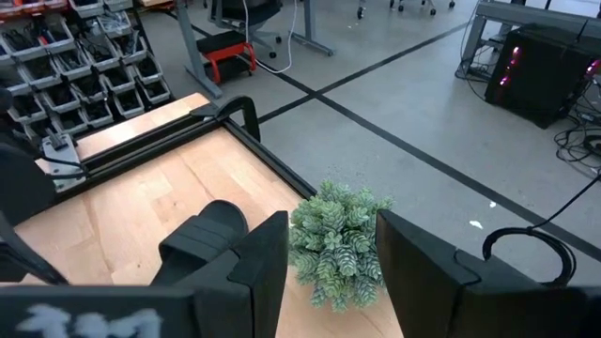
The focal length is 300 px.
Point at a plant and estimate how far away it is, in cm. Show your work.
Position in the image: (332, 230)
Opposite edges: (333, 309), (343, 185)
Size in pixels = sqrt((343 - 333)^2 + (309 - 185)^2) = 124 px
Real size ≈ 13.7 cm
Depth = focal length * real size / size in pixels = 300 * 13.7 / 124 = 33.1 cm
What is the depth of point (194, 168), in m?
0.593
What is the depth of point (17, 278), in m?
0.301
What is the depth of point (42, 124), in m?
1.844
